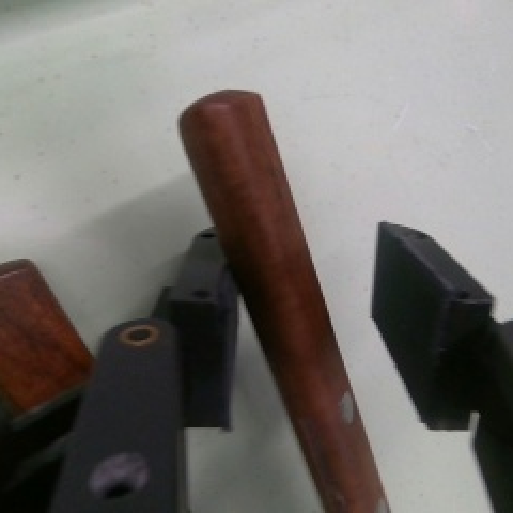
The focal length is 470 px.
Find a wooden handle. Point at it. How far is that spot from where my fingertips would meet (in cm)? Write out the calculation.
Where the fingertips would meet: pixel (302, 264), depth ≈ 11.2 cm
Wooden handle: pixel (225, 125), depth ≈ 6.8 cm
Ahead = object depth − fingertip depth = 6.8 − 11.2 = -4.4 cm
Right of the fingertips ≈ -1.5 cm
Down from the fingertips ≈ -2.1 cm
Distance = √(ahead² + right² + down²) = √((-4.4)² + (-1.5)² + (-2.1)²) = 5.1 cm
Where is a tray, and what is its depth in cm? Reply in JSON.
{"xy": [479, 118], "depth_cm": 17.6}
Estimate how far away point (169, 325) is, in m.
0.07
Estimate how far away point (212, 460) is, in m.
0.11
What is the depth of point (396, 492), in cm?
13.6
